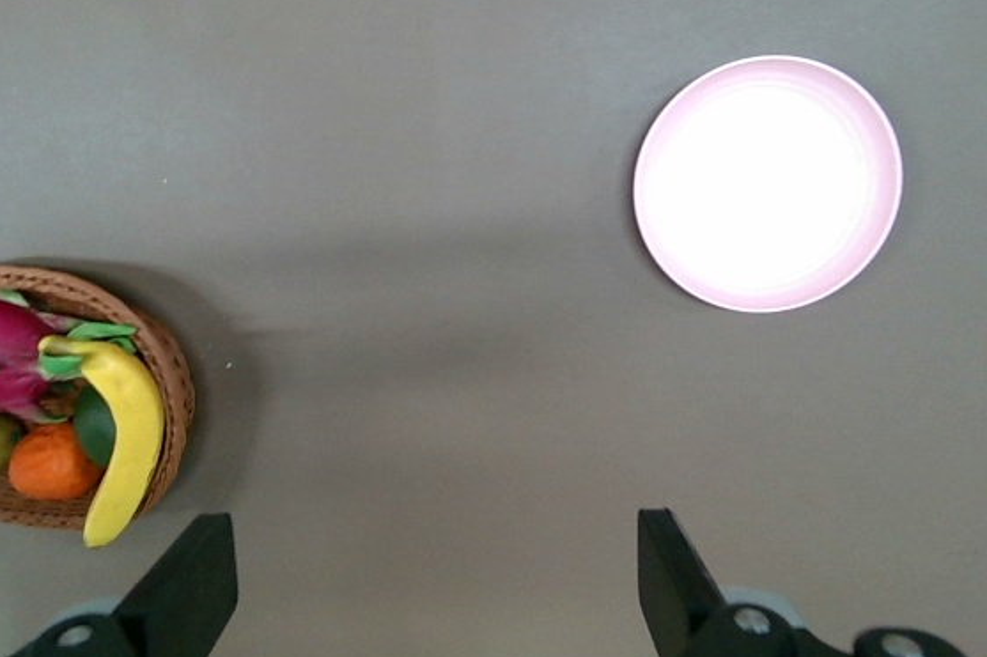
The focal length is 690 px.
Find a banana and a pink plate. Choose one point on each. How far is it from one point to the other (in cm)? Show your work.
Banana: pixel (117, 376), depth ≈ 54.3 cm
Pink plate: pixel (768, 165), depth ≈ 53.8 cm
Difference in the image plane ≈ 54.2 cm
Depth difference = 54.3 - 53.8 = 0.5 cm
Distance = √(difference in the image plane² + depth difference²) = √(54.2² + 0.5²) = 54.2 cm
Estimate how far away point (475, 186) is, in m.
0.581
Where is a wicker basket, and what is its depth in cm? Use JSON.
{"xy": [50, 289], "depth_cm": 57.8}
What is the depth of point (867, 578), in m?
0.594
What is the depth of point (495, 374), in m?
0.609
